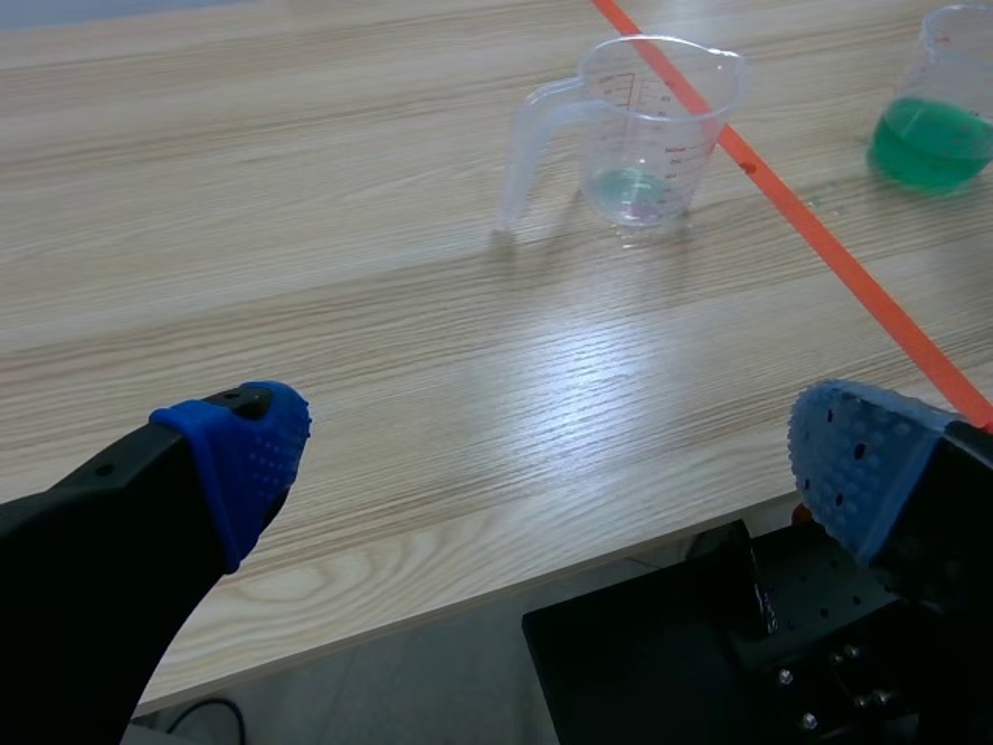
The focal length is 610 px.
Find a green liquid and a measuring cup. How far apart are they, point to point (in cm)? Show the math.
Green liquid: at (933, 146), depth ≈ 40.0 cm
Measuring cup: at (649, 138), depth ≈ 33.0 cm
Gap in the image plane ≈ 20.7 cm
Depth gap = 40.0 − 33.0 = 7.0 cm
Distance = √(gap in the image plane² + depth gap²) = √(20.7² + 7.0²) = 21.9 cm
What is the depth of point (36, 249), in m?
0.38
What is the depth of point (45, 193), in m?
0.40
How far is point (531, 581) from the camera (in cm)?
26.7
